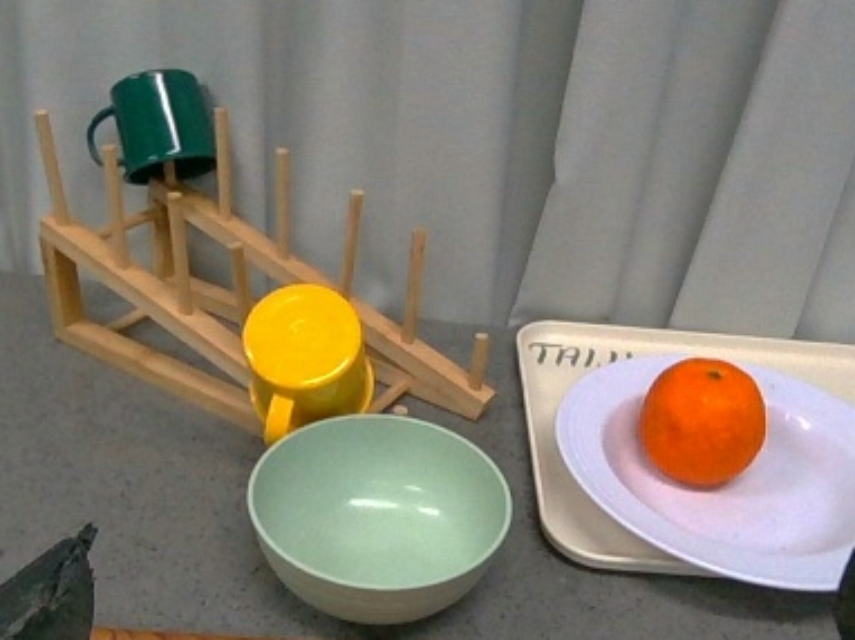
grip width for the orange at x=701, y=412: 7.8 cm
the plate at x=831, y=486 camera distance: 58.1 cm
